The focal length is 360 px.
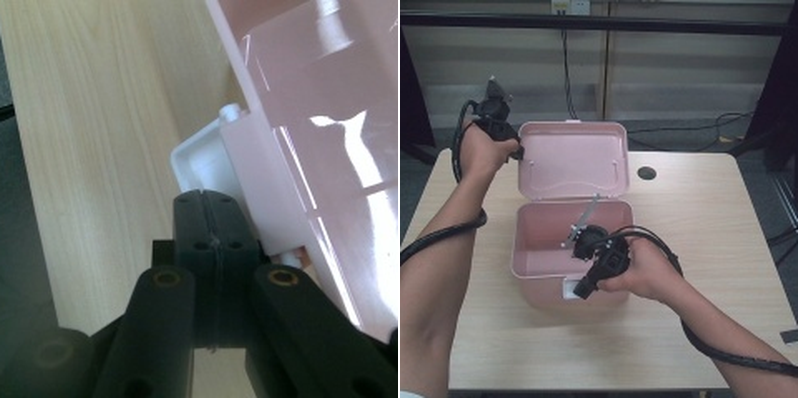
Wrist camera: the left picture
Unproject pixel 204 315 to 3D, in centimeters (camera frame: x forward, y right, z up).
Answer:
(8.5, 0.1, -2.7)

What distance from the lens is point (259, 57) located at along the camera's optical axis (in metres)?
0.211

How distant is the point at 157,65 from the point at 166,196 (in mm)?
84

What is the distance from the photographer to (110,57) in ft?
0.763

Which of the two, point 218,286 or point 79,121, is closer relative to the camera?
point 218,286

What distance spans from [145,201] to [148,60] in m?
0.090

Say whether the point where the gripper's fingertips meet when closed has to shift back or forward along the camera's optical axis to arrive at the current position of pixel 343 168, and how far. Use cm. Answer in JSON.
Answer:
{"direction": "forward", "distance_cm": 8.7}

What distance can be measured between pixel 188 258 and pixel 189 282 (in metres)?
0.011

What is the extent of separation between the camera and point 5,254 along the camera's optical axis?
1.038 ft

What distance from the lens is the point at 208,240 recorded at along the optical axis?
0.087 m

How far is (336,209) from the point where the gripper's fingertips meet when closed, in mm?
113

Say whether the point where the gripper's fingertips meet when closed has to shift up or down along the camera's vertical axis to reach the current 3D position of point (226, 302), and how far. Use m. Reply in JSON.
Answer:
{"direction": "down", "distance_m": 0.018}

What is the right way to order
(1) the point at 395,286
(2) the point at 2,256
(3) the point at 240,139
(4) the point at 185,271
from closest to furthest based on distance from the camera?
(4) the point at 185,271 → (3) the point at 240,139 → (1) the point at 395,286 → (2) the point at 2,256

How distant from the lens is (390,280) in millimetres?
192

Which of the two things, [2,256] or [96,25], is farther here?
[2,256]

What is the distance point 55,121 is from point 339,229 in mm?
188

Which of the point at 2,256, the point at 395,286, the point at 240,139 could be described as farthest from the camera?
the point at 2,256

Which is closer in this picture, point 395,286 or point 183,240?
point 183,240

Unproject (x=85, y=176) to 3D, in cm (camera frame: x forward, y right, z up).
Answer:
(22.9, -7.4, 1.5)

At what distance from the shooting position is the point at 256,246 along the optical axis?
8.5cm

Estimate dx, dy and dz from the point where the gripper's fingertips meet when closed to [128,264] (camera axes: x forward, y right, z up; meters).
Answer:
(0.107, -0.043, -0.034)

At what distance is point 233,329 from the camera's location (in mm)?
85

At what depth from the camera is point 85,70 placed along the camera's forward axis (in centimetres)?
23.5

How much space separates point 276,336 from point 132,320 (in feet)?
0.083

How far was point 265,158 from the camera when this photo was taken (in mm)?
95

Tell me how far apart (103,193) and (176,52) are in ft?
0.327

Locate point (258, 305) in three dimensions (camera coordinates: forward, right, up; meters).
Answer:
(0.073, 0.012, -0.021)
